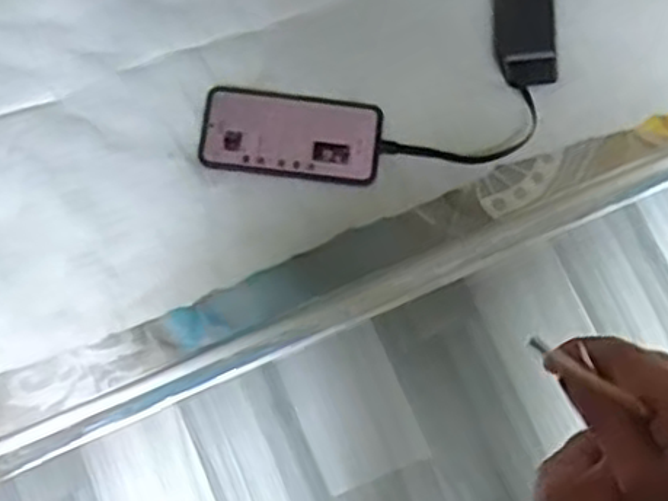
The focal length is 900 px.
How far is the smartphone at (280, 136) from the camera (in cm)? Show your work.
Edge pixels: (202, 125), (380, 147)
Physical span across the view ≈ 16.4 cm
Span in pixels = sqrt((380 - 202)^2 + (147 - 125)^2) = 179 px
Depth = focal length * physical span / span in pixels = 900 * 16.4 / 179 = 82.5 cm
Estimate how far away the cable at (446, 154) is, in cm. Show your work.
Edge pixels: (381, 155), (532, 98)
Physical span across the view ≈ 15.0 cm
Span in pixels = sqrt((532 - 381)^2 + (155 - 98)^2) = 161 px
Depth = focal length * physical span / span in pixels = 900 * 15.0 / 161 = 83.9 cm
